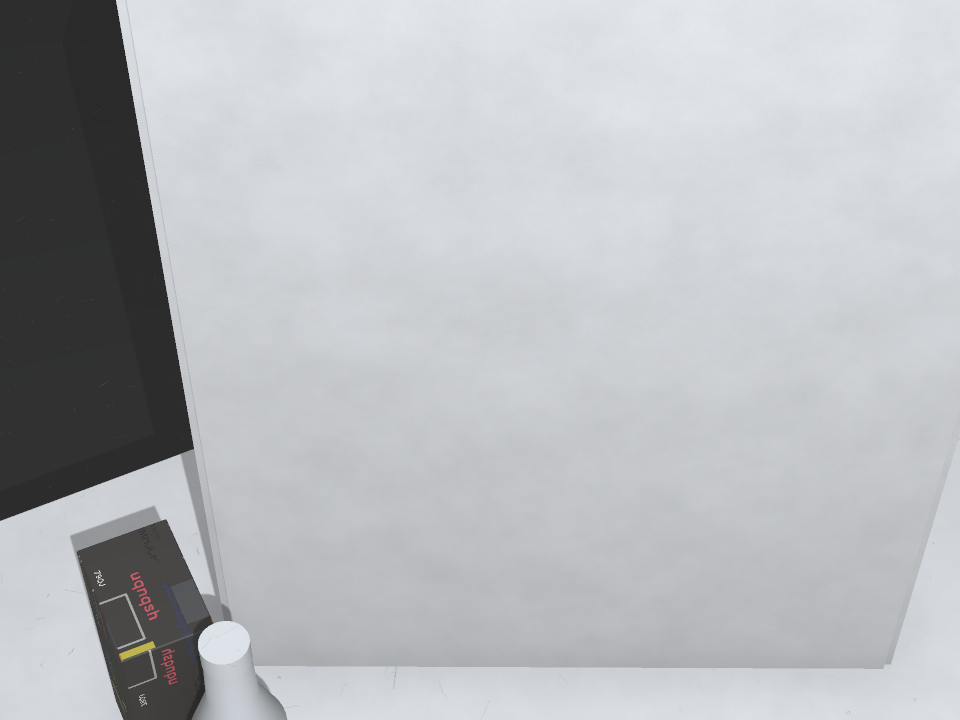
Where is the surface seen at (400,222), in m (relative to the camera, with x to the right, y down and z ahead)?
(-0.043, -0.075, 1.021)

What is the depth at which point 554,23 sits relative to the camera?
92.1 cm

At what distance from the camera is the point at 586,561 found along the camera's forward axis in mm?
1252

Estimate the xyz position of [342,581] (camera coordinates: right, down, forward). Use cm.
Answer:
(-9.3, 15.0, 127.0)

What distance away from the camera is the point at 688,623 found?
4.282 ft

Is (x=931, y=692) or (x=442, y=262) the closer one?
(x=442, y=262)

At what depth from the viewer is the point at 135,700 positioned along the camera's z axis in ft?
3.846

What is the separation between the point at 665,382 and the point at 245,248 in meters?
0.264

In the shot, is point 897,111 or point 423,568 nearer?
point 897,111

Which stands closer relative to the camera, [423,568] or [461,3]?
[461,3]

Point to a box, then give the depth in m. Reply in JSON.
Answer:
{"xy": [147, 622], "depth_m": 1.157}

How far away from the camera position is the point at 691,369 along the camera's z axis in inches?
43.65

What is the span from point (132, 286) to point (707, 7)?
1.746 metres

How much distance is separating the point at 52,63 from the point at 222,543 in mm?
1802

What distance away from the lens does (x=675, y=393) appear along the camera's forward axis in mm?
1125

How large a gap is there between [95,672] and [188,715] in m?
0.159

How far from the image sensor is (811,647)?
52.23 inches

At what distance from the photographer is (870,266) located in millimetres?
1044
